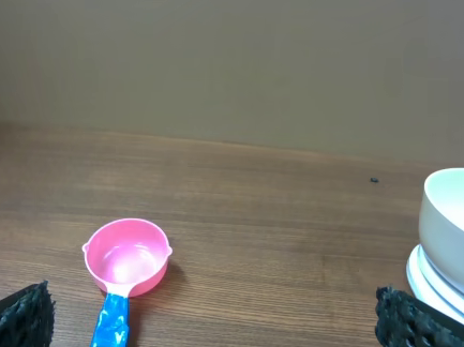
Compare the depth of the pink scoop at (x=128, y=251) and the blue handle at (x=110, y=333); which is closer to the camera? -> The blue handle.
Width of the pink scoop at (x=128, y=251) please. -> 2.8 in.
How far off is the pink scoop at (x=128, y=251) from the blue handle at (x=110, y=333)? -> 3.5 in.
